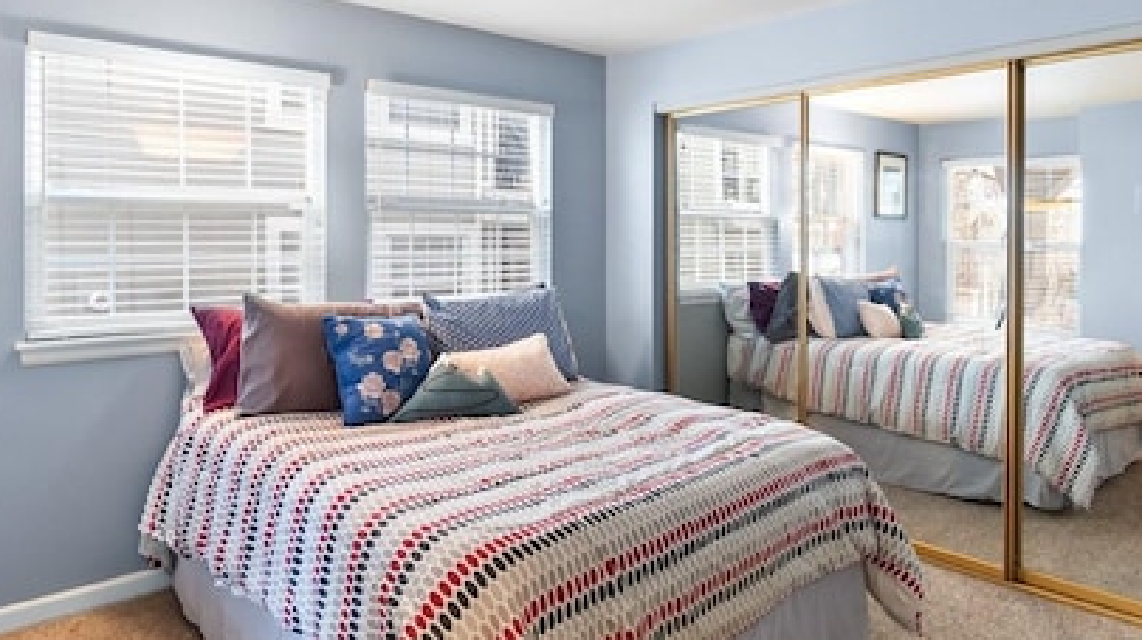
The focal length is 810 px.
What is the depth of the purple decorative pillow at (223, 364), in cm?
298.8
